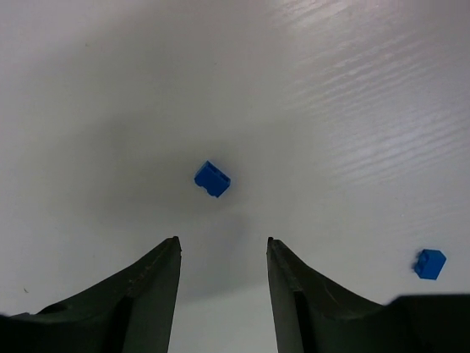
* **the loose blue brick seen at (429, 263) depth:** 18 cm.
